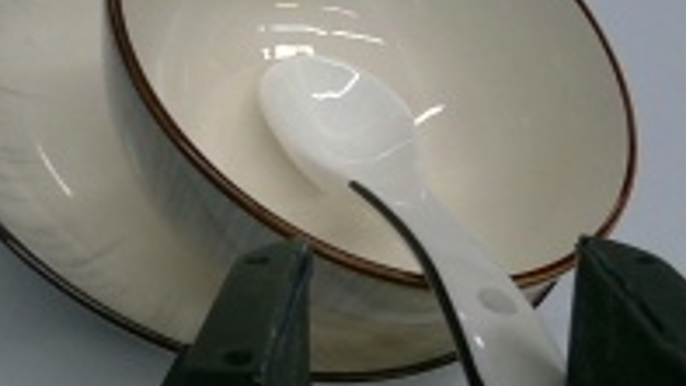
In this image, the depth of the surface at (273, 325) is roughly 7.8 centimeters.
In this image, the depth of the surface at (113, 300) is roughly 15.9 centimeters.
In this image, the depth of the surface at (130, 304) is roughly 16.1 centimeters.
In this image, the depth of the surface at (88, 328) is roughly 17.0 centimeters.
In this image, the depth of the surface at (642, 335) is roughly 7.8 centimeters.
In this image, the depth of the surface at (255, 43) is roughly 18.9 centimeters.
